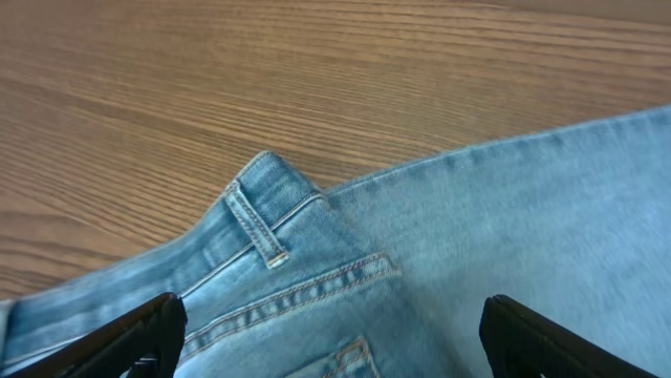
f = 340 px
Input: find the forward offset of the waistband at (x=59, y=314) from the fingertips along the gripper's axis
Roughly is fine.
Output: 8 centimetres
Input: how much to move the arm left or right and up or down so it lines up with the waistband at (x=59, y=314)
Roughly is fine.
Output: left 17 centimetres, down 8 centimetres
